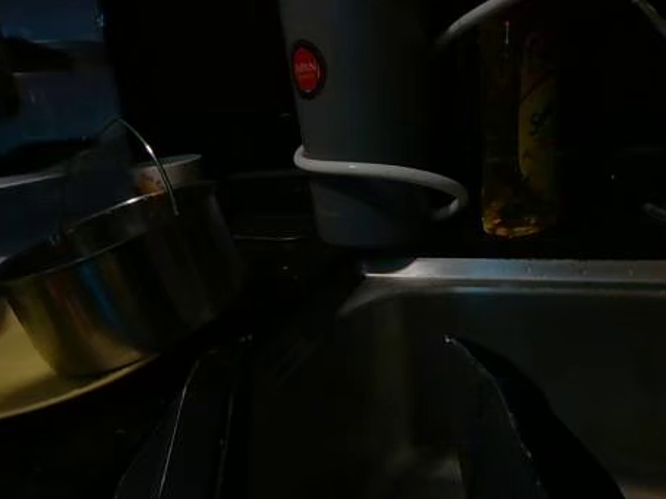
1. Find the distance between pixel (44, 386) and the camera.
0.341 meters
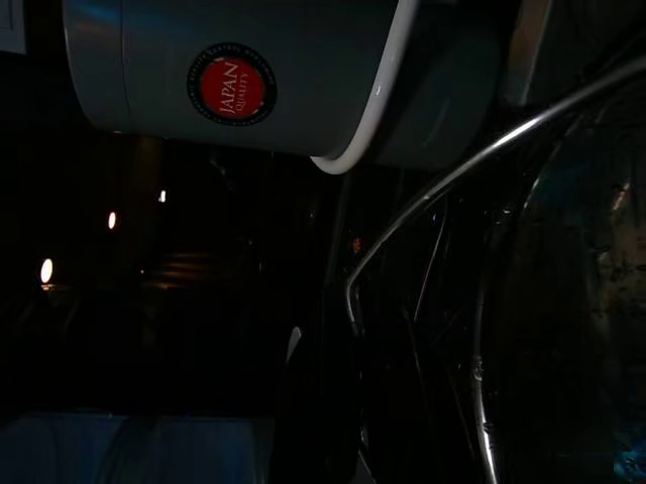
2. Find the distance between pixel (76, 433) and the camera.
0.354 meters
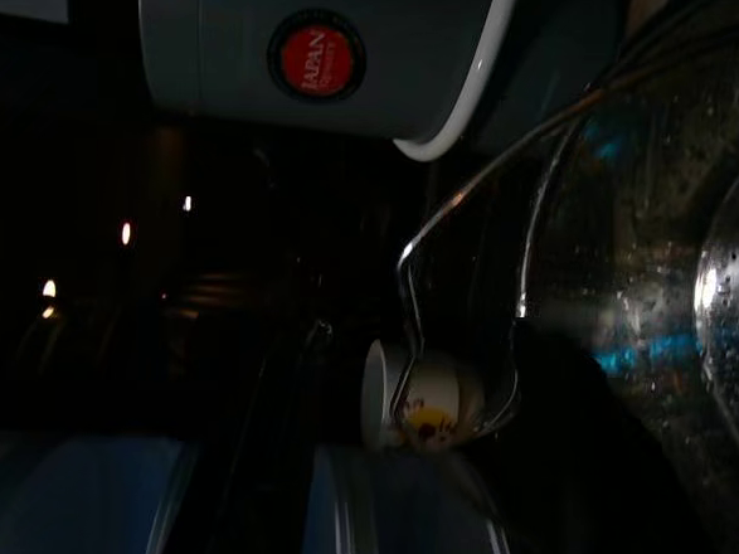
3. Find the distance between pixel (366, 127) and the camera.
0.300 meters
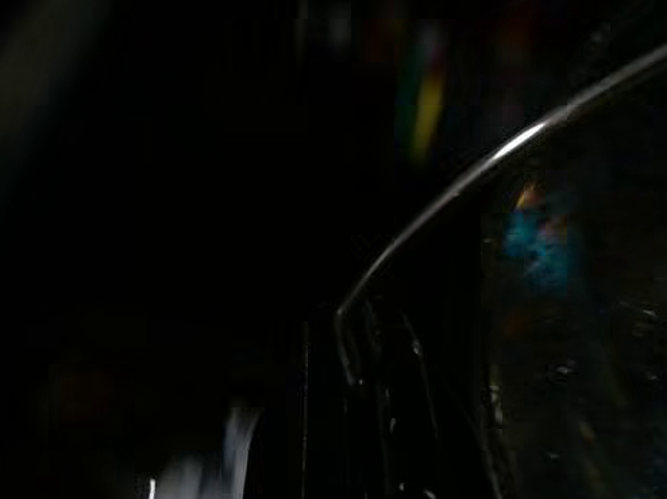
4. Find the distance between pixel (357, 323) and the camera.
0.093 meters
